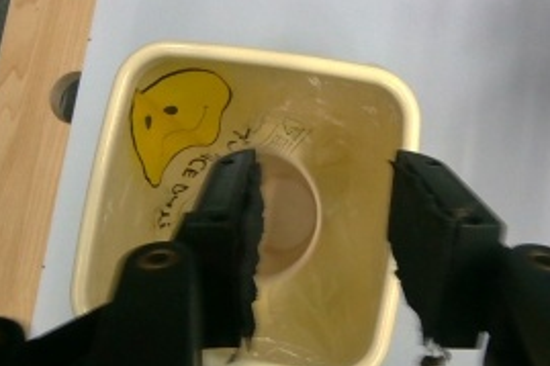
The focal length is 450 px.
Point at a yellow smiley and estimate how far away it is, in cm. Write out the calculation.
Location: (178, 117)
Edge pixels: (134, 148), (221, 80)
Size in pixels = sqrt((221 - 134)**2 + (148 - 80)**2) = 110 px
True size ~ 6.3 cm
Distance from the camera = focal length * true size / size in pixels = 450 * 6.3 / 110 = 25.8 cm
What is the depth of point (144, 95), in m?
0.244
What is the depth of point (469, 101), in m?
0.361
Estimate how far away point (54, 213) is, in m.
0.382
